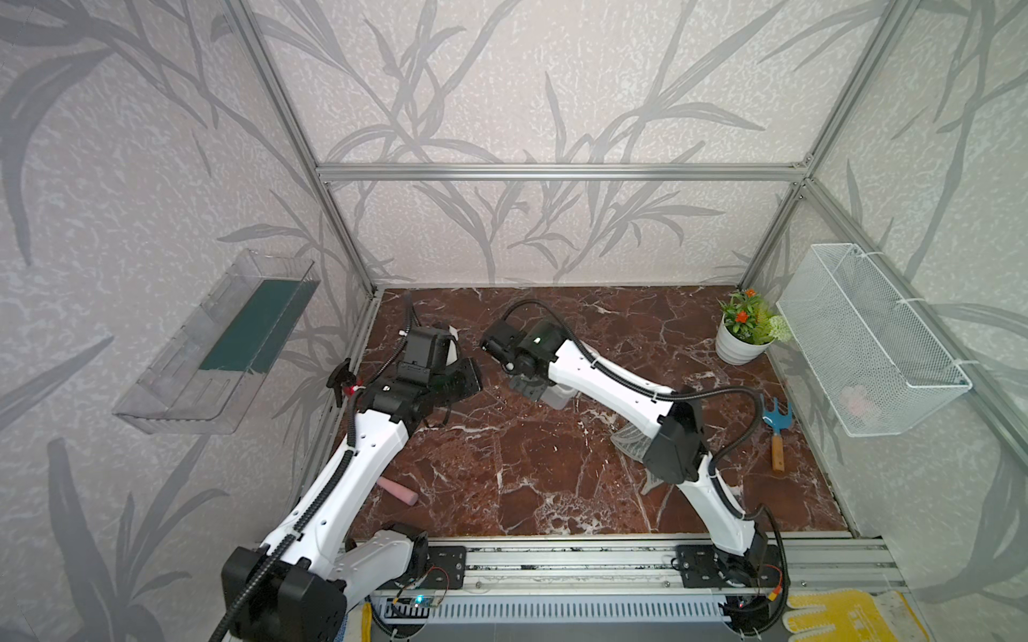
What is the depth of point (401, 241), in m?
1.139
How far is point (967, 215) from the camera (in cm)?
63.0
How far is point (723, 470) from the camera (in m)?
0.872
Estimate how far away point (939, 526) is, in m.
0.674
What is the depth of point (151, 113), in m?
0.578
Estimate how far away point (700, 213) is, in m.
1.079
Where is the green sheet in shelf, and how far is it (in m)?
(259, 337), 0.638 m
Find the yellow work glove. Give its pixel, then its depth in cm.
(844, 609), 70.6 cm
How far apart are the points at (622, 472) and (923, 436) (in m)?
0.543
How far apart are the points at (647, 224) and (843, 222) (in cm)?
44.0
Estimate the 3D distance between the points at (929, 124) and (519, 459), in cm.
100.0
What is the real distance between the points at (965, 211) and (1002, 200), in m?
0.049
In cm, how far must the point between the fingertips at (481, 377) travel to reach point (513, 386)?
7.3
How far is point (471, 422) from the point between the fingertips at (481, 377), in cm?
20.7
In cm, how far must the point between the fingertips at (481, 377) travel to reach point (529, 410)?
22.2
